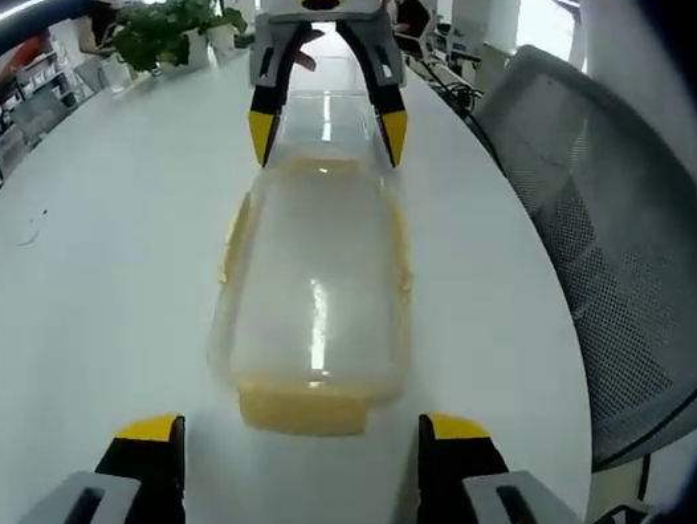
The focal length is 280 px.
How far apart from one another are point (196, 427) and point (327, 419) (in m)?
0.074

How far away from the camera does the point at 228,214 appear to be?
0.210 metres

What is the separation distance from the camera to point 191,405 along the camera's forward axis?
0.409ft

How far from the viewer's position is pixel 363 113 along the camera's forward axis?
0.321m

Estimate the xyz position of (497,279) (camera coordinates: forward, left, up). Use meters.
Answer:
(0.184, -0.109, -0.010)

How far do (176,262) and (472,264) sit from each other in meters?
0.217

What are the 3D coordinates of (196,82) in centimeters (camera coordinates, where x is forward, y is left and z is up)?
(47.1, 32.2, 41.5)

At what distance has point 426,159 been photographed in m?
0.265

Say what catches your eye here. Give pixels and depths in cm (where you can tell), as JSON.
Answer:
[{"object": "clear plastic food container", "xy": [316, 291]}, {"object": "yellow latch", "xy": [302, 410], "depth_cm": 12.4}, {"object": "white desk", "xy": [72, 312]}]

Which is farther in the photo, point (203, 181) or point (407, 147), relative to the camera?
point (407, 147)

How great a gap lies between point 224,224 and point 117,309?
0.109m

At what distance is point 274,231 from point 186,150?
0.195 m

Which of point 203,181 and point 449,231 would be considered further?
point 203,181

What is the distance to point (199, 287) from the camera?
0.170 m

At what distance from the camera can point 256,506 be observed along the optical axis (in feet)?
0.315

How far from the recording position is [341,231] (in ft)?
0.648

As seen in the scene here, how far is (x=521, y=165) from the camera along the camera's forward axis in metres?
0.276

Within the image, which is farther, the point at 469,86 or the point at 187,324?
the point at 469,86
